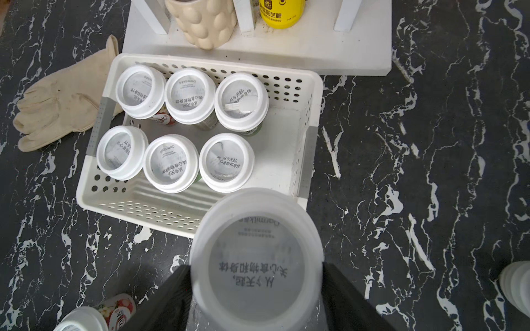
Q: Estimate where the yogurt jar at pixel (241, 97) is relative to the camera in 3D, returning x, y, z in cm with axes x right, y down, z forward.
A: (-2.0, -8.8, 24.7)
